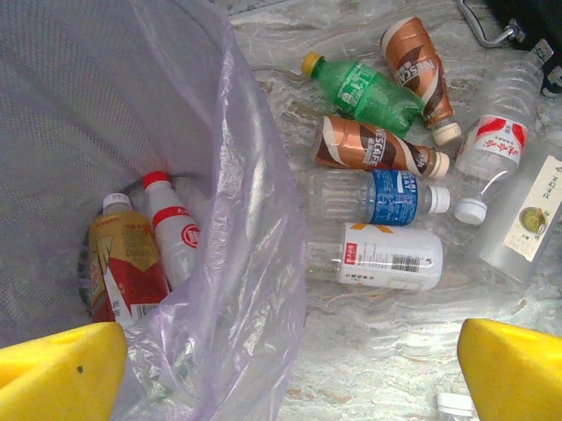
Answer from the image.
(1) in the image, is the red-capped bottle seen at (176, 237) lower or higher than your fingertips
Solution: higher
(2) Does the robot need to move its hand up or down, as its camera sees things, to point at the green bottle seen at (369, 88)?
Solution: up
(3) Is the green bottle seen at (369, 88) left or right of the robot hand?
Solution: right
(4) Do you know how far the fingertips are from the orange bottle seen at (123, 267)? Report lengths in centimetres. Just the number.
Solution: 28.5
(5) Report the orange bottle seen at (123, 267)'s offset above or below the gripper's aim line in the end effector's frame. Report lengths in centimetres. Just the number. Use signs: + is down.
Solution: 12.0
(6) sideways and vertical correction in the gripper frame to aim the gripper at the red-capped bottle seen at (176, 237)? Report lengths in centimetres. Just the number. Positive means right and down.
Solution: (-12.2, 11.3)
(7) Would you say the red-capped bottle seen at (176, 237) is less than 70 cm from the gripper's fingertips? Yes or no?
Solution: yes
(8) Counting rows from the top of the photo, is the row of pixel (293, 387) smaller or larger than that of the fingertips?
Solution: larger
